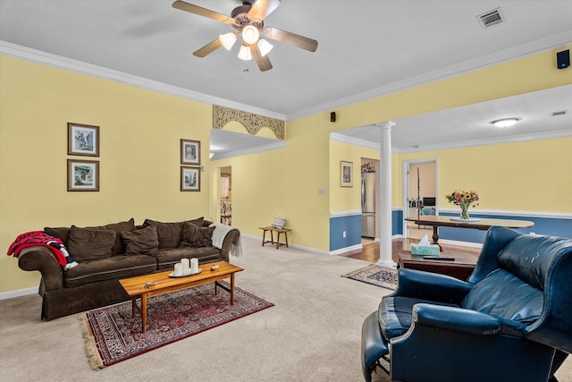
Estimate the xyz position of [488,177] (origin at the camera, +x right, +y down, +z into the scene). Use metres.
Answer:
(4.51, -0.30, 6.11)

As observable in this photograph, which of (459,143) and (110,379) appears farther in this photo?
(459,143)

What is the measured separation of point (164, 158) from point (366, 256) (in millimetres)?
4028

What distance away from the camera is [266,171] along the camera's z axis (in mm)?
6727

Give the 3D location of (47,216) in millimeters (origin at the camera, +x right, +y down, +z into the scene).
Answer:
(-2954, 310, 3402)

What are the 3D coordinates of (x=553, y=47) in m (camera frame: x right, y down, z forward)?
(2.89, -1.54, 2.96)

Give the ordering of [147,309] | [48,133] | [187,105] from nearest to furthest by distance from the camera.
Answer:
[147,309] → [48,133] → [187,105]

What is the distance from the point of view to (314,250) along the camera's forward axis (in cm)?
557

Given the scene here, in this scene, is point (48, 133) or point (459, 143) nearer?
point (48, 133)

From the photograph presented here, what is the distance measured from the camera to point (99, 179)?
3760 millimetres

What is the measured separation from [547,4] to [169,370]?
14.1 feet

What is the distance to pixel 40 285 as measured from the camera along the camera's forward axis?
2.87m

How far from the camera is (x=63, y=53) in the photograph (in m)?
3.34

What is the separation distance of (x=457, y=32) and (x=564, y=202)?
457cm

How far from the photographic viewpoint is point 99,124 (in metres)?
3.77

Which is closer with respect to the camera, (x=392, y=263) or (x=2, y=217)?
(x=2, y=217)

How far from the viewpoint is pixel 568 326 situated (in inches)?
45.9

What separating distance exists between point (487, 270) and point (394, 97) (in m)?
3.09

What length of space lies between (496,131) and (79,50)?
703 cm

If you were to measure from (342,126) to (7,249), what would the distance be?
5016mm

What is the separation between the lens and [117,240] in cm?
350

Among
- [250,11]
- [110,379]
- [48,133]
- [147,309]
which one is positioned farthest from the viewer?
[48,133]

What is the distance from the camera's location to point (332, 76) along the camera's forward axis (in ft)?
13.1
